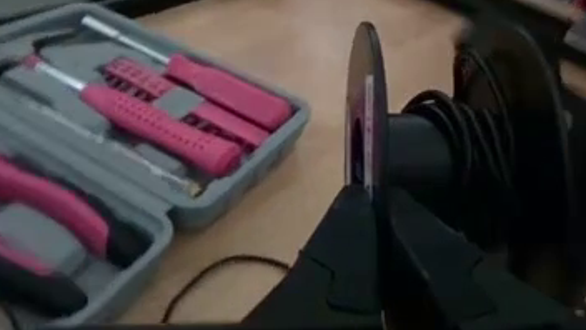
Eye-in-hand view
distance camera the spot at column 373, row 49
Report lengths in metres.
Roughly 0.119 metres from the viewpoint.
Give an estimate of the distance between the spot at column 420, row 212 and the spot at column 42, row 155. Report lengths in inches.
approx 9.4 inches
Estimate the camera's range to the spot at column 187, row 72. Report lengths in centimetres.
Close to 35.7 centimetres.
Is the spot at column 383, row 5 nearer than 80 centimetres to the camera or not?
Yes.
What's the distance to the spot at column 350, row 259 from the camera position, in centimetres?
Roughly 7.5 centimetres from the viewpoint.
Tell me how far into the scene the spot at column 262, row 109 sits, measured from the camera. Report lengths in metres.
0.336 metres from the camera.
